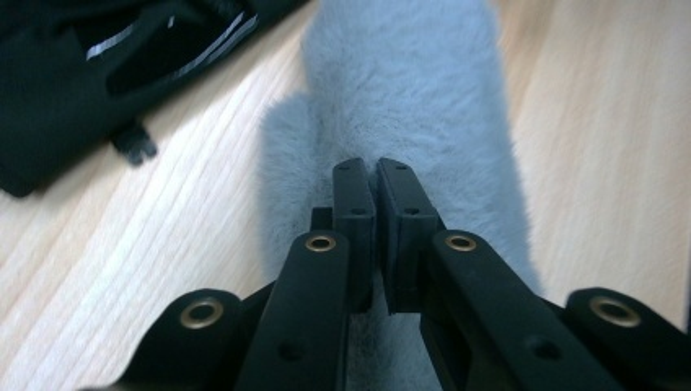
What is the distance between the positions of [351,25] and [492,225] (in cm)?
8.5

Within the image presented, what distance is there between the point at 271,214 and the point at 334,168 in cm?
4.0

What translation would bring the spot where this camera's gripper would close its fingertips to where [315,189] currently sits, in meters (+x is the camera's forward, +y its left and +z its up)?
(0.002, 0.020, 0.008)

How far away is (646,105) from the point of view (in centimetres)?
16.2

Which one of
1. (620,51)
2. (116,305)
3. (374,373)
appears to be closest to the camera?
(374,373)

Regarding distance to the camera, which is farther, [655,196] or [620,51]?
[620,51]

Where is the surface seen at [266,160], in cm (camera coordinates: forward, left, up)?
(14.0, 3.1, 1.4)

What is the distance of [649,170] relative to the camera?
15.1cm

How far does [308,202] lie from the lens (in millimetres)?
116

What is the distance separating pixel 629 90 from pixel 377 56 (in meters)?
0.131

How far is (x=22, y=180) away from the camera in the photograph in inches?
4.69

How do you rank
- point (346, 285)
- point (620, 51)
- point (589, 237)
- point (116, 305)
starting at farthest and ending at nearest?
point (620, 51)
point (589, 237)
point (116, 305)
point (346, 285)

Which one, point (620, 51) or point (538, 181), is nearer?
point (538, 181)

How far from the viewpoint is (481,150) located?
0.111m

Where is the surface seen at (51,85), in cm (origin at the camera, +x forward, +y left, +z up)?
(13.0, 10.9, 4.1)

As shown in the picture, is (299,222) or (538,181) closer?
(299,222)

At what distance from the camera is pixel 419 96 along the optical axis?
0.372 ft

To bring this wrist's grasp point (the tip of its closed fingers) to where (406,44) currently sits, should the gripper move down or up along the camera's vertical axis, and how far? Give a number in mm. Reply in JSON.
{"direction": "up", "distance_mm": 59}

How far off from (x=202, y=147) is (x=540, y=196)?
138 mm

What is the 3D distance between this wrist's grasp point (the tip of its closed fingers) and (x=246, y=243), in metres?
0.050

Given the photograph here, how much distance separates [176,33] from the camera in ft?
0.470

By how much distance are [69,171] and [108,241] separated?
0.033 meters

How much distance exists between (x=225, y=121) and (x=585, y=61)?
0.562 ft

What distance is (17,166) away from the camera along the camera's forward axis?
0.119 meters

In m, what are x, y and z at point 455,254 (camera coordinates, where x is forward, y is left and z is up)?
(0.068, -0.022, -0.012)

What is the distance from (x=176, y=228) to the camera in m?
0.129

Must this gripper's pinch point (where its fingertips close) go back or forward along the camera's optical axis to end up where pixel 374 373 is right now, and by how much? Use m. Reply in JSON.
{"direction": "back", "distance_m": 0.022}
